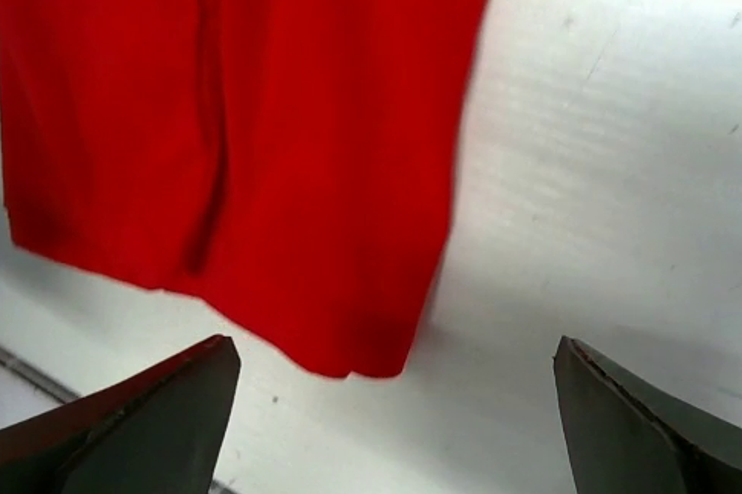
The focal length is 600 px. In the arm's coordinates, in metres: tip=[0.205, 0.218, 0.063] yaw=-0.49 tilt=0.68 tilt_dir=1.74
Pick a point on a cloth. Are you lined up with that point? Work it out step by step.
Cloth: at (231, 83)
Going straight down, the gripper lands at: (472, 285)
Error right in the picture ≈ -0.083 m
Error up in the picture ≈ 0.059 m
Picture right, in the arm's axes = (cos(yaw), sin(yaw)) = (cos(-0.49), sin(-0.49)) = (0.882, -0.471)
Picture up, in the arm's axes = (-sin(yaw), cos(yaw)) = (0.471, 0.882)
Move = error right * picture right + error up * picture up = -0.083 * (0.882, -0.471) + 0.059 * (0.471, 0.882) = (-0.045, 0.091) m
Target = tip + move = (0.205, 0.218) + (-0.045, 0.091) = (0.160, 0.309) m
Distance to move = sqrt((-0.045)^2 + 0.091^2) = 0.102 m
Lined up (within 0.02 m)? 0.102 >= 0.02, so no
